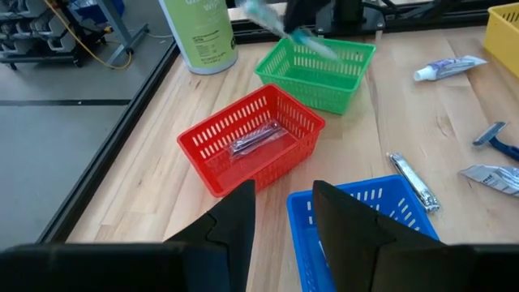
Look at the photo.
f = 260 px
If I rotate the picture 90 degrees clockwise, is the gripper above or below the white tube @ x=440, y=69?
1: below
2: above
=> 2
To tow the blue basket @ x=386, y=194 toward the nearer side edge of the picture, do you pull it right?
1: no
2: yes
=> 2
